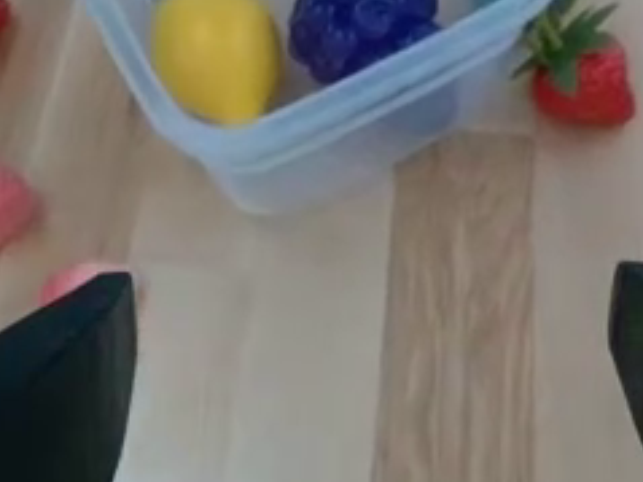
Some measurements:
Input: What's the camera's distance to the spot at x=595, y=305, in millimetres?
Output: 280 mm.
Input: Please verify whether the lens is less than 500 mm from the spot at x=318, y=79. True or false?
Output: True.
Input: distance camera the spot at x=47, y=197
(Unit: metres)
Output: It's roughly 0.305 m from the lens.
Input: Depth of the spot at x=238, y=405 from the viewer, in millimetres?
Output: Around 275 mm.
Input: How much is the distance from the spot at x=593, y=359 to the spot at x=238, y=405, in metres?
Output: ~0.110 m
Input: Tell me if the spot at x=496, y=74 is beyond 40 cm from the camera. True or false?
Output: False.
